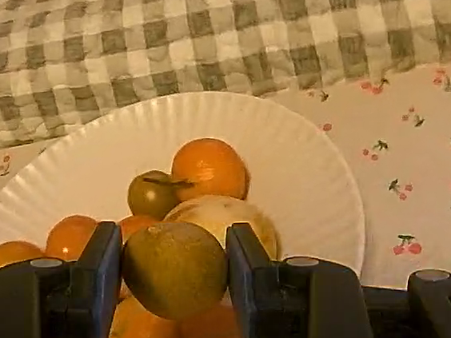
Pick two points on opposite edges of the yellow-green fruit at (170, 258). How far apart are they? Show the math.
Real size ≈ 2.3 cm
Edges: (155, 224), (196, 315)
Apparent size = √((196 - 155)² + (315 - 224)²) = 100 px
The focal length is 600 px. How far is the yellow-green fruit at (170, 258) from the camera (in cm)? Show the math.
Depth = focal length × real size / apparent size = 600 × 2.3 / 100 = 13.8 cm
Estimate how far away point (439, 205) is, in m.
0.273
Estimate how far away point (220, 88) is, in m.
0.379
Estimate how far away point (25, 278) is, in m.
0.091
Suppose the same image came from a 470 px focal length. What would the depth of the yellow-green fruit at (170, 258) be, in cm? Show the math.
Depth = focal length × real size / apparent size = 470 × 2.3 / 100 = 10.8 cm
